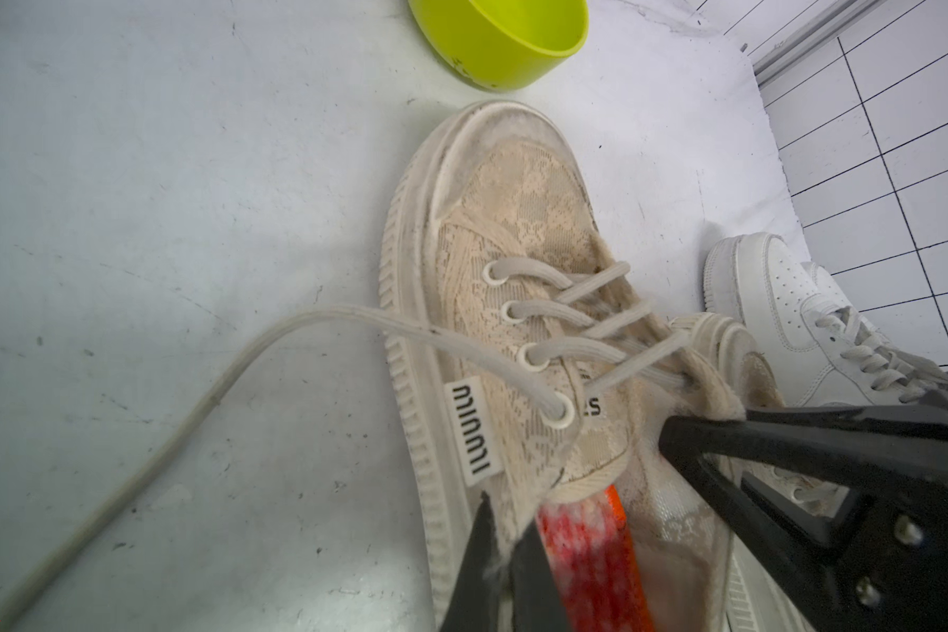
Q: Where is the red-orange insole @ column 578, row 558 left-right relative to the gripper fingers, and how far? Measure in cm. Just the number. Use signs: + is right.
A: +2.6
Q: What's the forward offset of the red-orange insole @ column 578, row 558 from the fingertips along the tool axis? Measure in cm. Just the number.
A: 0.5
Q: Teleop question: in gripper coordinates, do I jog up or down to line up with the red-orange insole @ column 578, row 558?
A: down
